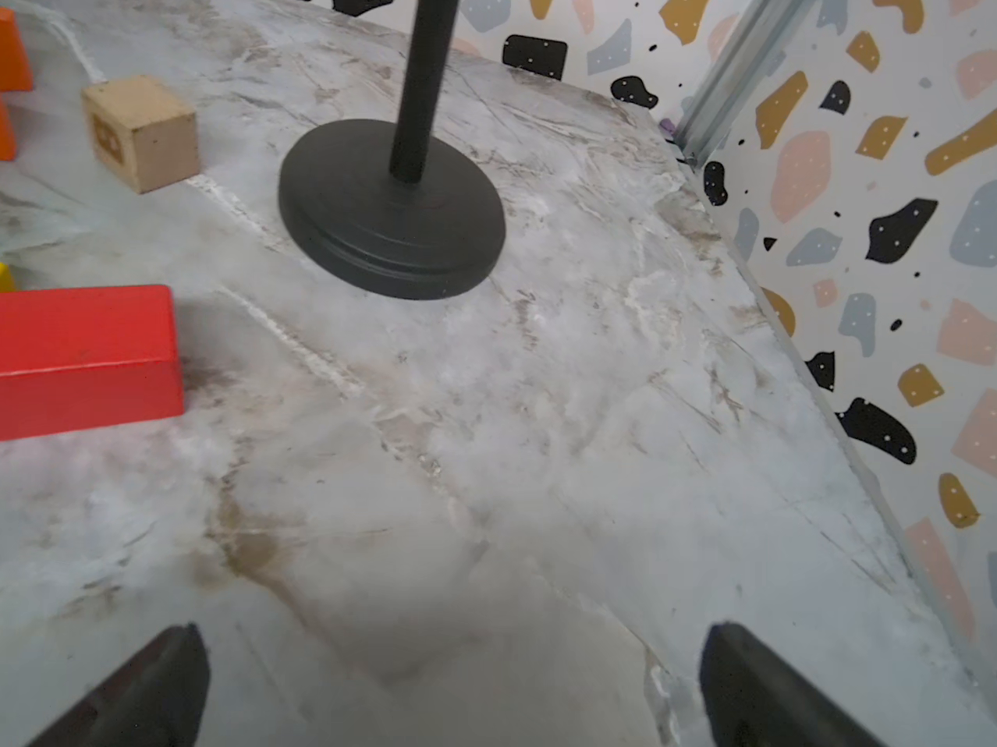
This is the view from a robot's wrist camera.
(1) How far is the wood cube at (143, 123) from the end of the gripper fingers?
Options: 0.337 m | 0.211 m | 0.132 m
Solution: 0.211 m
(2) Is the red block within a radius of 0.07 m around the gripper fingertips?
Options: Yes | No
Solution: No
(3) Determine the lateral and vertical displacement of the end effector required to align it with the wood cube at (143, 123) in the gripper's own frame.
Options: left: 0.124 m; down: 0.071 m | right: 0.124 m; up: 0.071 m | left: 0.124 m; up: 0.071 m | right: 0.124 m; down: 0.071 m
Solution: left: 0.124 m; up: 0.071 m
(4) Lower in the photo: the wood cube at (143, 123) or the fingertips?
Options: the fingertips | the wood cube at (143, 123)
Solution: the fingertips
